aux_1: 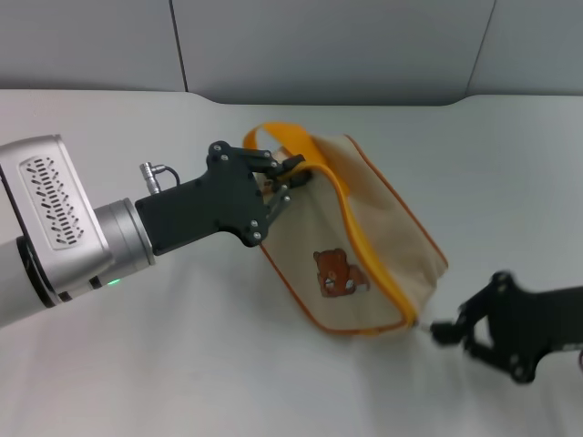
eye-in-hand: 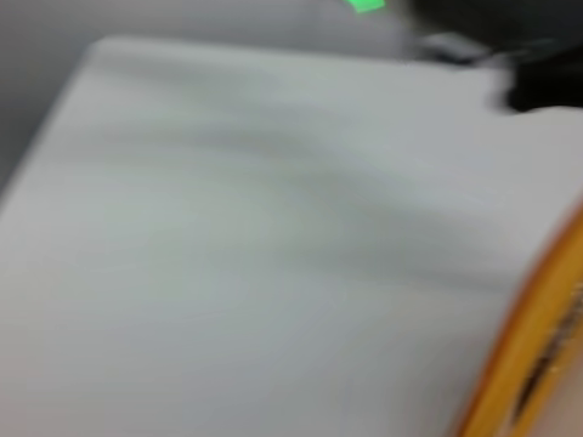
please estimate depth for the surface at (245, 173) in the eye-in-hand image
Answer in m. 0.572 metres
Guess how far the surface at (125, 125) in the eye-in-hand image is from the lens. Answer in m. 0.613 metres
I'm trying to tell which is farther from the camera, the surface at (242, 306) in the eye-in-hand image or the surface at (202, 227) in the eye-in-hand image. The surface at (202, 227) in the eye-in-hand image
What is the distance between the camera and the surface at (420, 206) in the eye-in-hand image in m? 0.571 metres
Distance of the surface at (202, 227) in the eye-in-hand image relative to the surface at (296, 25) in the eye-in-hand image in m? 0.424 metres
